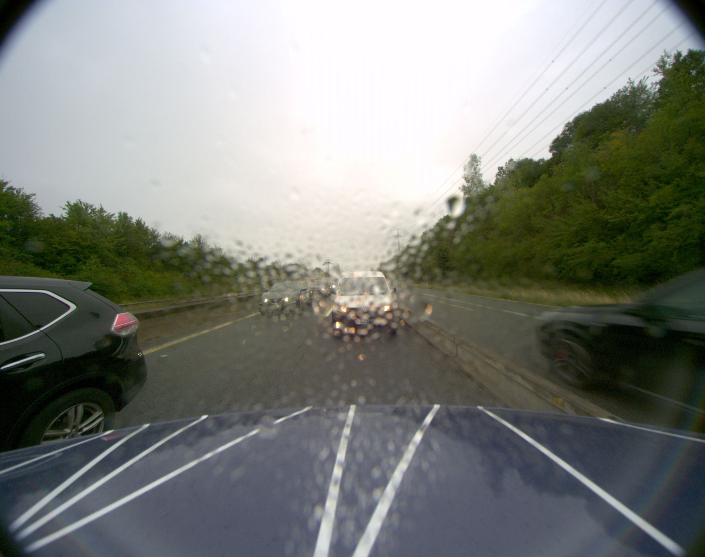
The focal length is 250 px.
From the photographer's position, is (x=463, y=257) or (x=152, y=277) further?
(x=152, y=277)

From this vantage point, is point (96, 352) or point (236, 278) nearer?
point (96, 352)

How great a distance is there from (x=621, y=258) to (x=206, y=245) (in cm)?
6242

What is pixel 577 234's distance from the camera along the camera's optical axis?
16.0 meters

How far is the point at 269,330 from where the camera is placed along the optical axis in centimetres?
847

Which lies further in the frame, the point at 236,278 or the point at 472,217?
the point at 236,278

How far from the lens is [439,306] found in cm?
1314

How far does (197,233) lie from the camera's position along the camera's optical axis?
174 feet

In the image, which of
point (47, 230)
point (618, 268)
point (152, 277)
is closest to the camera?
point (618, 268)

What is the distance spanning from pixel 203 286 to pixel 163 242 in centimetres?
1171

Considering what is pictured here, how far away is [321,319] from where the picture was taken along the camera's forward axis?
1032cm

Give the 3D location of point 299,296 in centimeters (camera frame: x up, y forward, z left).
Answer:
(-70, 1119, 245)

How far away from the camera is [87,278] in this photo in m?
26.2

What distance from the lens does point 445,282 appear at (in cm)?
3411

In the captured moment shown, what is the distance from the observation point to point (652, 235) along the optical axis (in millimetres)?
10005

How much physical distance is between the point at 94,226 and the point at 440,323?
154ft

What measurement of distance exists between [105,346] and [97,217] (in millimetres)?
49174

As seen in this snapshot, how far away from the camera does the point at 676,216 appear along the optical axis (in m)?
8.78

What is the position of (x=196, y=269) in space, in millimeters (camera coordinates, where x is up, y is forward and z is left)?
(2604, 53079, 33765)

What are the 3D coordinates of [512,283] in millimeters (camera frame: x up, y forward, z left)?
(-173, 19477, -12490)

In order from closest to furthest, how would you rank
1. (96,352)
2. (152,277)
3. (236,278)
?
(96,352), (152,277), (236,278)

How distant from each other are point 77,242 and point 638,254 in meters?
49.4

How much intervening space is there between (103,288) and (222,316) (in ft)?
87.7
